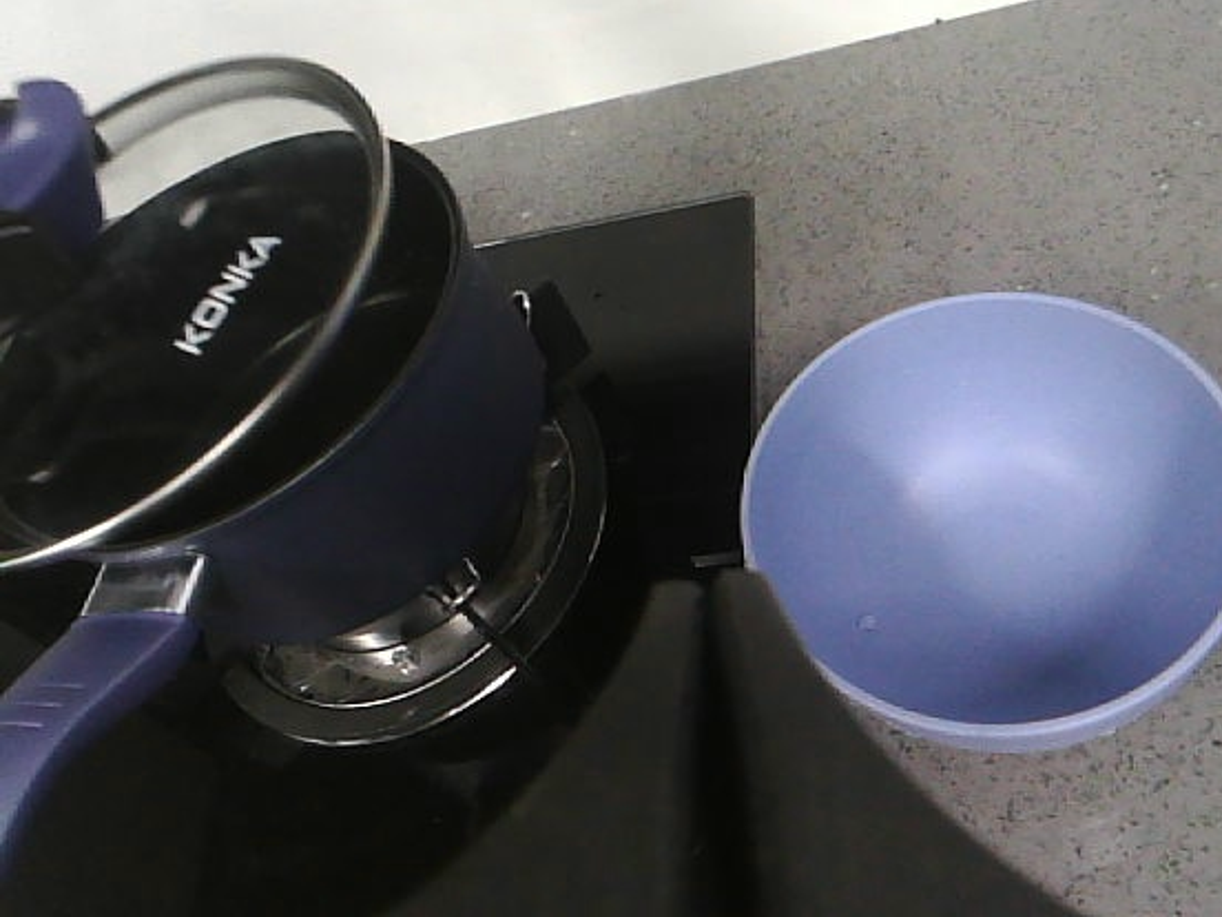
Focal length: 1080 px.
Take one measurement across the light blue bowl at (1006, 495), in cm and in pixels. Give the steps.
True size ~ 14.9 cm
Edge pixels: (877, 321), (1146, 709)
Apparent size = sqrt((1146 - 877)**2 + (709 - 321)**2) = 472 px
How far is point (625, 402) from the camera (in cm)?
47.7
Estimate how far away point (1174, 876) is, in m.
0.31
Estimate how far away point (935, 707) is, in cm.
34.2
